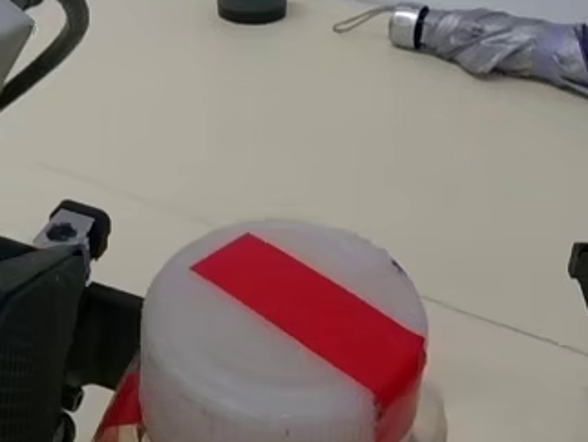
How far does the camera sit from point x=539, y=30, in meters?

0.538 meters

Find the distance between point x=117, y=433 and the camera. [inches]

4.6 inches

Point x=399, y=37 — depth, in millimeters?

587 millimeters

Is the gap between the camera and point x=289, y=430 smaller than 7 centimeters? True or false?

False

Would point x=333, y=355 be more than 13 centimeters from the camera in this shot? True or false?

False

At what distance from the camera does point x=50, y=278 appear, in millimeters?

84 millimeters

